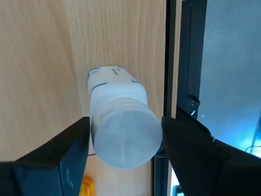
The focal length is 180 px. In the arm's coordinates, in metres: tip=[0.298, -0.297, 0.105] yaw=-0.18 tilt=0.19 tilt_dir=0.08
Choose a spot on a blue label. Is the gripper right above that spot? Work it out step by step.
Blue label: at (113, 89)
Spot straight below the gripper: (124, 127)
Gap right in the image: about -0.006 m
Gap up in the image: about 0.023 m
Image right, in the arm's axes = (cos(yaw), sin(yaw)) = (cos(-0.18), sin(-0.18)) = (0.984, -0.179)
Image up, in the arm's axes = (-sin(yaw), cos(yaw)) = (0.179, 0.984)
Move = gap right * image right + gap up * image up = -0.006 * (0.984, -0.179) + 0.023 * (0.179, 0.984) = (-0.002, 0.024) m
Goal = tip + move = (0.298, -0.297) + (-0.002, 0.024) = (0.296, -0.273) m
Length of the move = sqrt((-0.002)^2 + 0.024^2) = 0.024 m
Lined up (within 0.02 m)? 0.024 >= 0.02, so no
